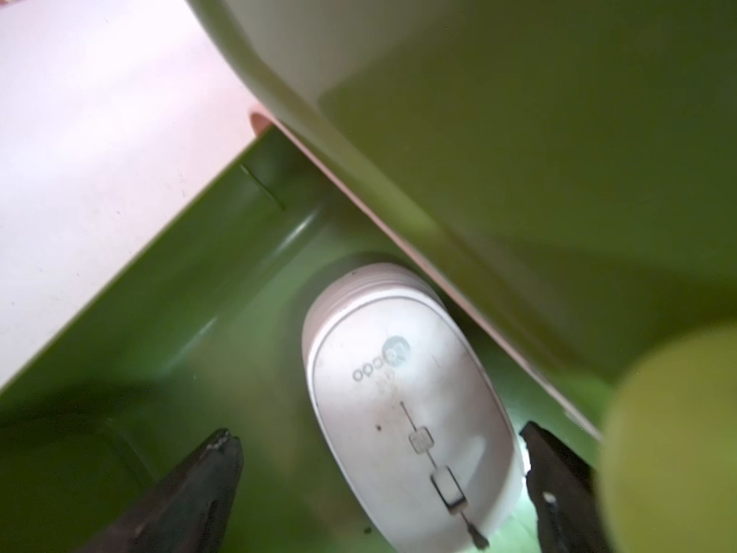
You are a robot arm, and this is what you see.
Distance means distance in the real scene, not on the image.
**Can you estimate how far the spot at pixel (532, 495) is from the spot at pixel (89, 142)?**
33.9 centimeters.

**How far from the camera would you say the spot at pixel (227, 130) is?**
24.8 centimeters.

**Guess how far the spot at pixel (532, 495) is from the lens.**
8.9 centimeters.

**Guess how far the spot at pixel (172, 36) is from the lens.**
27.2 centimeters.

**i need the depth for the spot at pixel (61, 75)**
25.7 centimeters.

